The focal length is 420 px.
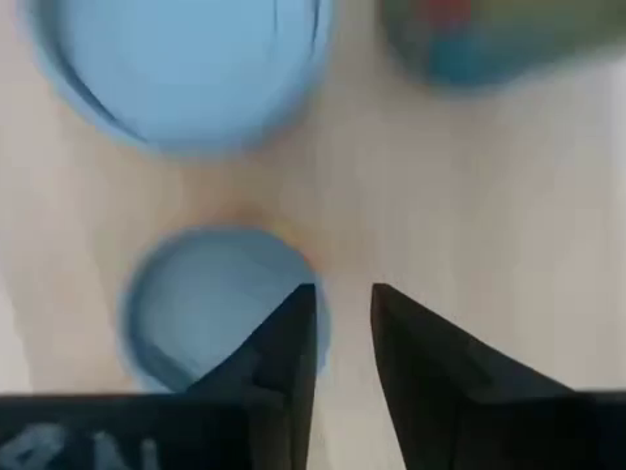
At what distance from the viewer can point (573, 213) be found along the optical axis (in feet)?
0.526

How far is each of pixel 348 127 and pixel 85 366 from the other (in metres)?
0.173

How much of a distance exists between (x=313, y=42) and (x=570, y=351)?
157 millimetres

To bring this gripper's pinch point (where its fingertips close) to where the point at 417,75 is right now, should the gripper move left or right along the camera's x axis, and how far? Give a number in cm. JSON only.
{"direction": "right", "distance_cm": 2.9}

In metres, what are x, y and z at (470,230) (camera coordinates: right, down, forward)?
(0.058, -0.002, 0.159)

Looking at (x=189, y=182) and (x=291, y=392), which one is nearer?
(x=291, y=392)

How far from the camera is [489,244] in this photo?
16.0 cm

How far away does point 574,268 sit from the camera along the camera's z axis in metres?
0.165

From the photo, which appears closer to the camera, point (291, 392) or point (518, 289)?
point (291, 392)

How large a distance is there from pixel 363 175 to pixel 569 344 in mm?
107

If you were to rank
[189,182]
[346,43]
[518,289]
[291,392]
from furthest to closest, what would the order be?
1. [189,182]
2. [518,289]
3. [346,43]
4. [291,392]

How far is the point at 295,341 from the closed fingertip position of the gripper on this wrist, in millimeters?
38

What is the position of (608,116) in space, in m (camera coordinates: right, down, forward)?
(0.106, -0.042, 0.154)

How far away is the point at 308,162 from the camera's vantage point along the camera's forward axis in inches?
5.94

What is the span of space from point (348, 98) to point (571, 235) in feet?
0.324

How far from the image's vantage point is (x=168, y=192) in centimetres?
19.3

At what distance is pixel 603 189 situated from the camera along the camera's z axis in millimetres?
160

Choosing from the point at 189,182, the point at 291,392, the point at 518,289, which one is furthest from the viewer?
the point at 189,182

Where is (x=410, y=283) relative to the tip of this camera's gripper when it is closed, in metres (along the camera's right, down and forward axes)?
(0.029, 0.000, 0.052)

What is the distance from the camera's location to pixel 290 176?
0.152m

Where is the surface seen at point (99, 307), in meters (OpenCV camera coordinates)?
(-0.103, 0.035, 0.202)

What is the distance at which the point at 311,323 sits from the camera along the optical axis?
0.083m

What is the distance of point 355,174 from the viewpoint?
0.152 metres

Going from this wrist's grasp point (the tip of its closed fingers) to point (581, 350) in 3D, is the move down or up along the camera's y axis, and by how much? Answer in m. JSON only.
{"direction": "down", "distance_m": 0.027}

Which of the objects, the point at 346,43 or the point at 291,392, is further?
the point at 346,43

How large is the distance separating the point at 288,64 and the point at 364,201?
72 millimetres

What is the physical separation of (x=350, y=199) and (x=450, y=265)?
4.6cm
